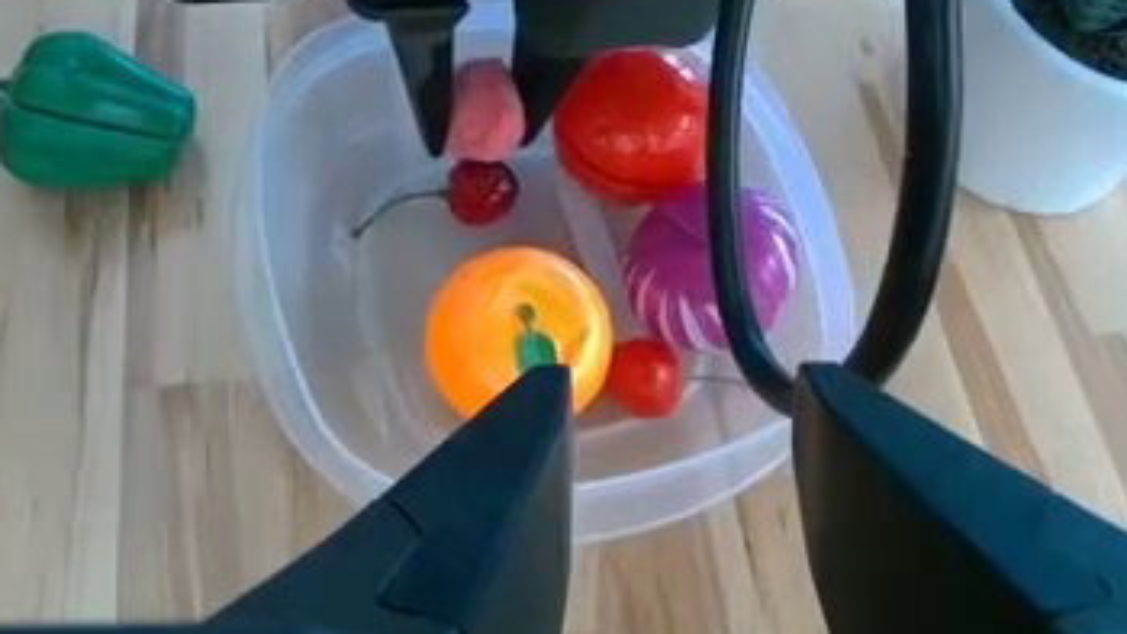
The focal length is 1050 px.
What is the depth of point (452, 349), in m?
0.286
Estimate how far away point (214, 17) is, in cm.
37.4
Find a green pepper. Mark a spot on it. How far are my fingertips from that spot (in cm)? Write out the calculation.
Where the fingertips would meet: pixel (697, 411), depth ~ 10.9 cm
Green pepper: pixel (88, 114), depth ~ 30.6 cm
Ahead = object depth - fingertip depth = 30.6 - 10.9 = 19.7 cm
Right of the fingertips ~ -15.9 cm
Down from the fingertips ~ -5.3 cm
Total distance = sqrt(ahead**2 + right**2 + down**2) = sqrt(19.7**2 + (-15.9)**2 + (-5.3)**2) = 25.9 cm
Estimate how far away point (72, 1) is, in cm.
36.7
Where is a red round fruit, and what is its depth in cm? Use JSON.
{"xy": [648, 381], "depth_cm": 31.4}
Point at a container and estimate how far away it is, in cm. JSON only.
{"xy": [333, 291], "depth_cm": 33.3}
